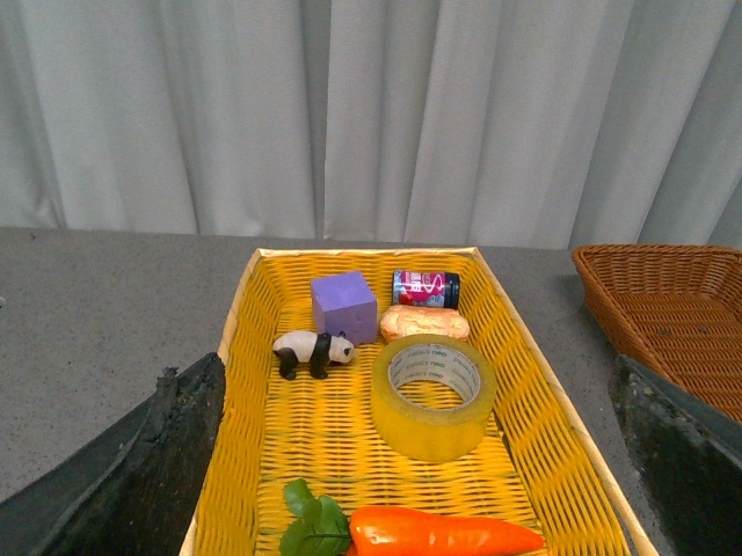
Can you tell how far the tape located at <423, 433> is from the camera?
about 37.2 cm
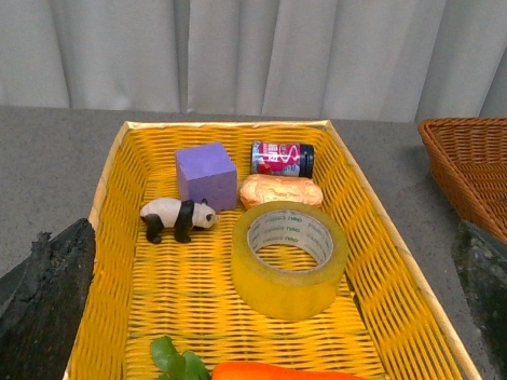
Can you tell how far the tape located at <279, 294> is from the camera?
about 37.3 cm
